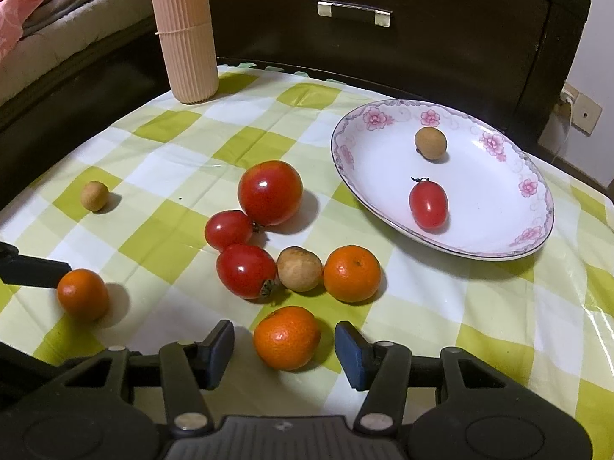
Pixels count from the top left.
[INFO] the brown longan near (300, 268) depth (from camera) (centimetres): 16.7
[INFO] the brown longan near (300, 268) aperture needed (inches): 1.0
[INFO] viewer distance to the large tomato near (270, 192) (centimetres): 18.8
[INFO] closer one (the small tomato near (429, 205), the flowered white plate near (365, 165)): small tomato
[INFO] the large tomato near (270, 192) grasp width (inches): 1.6
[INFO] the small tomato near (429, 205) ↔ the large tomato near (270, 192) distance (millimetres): 101
